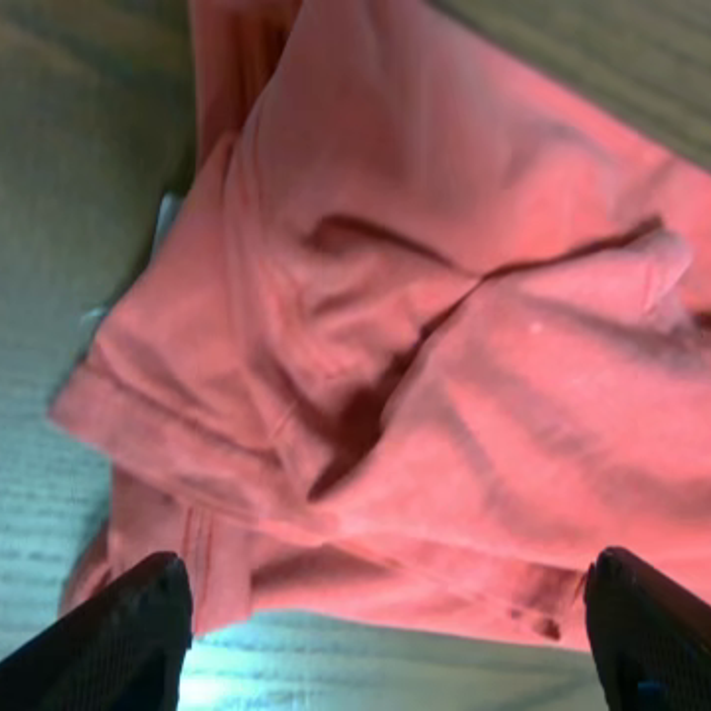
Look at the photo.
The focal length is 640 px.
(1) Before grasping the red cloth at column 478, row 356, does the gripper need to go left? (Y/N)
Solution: N
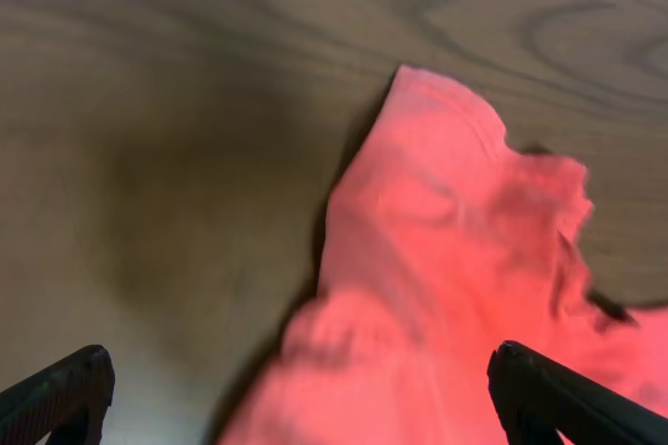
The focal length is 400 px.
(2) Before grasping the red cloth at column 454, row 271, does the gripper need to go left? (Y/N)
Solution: N
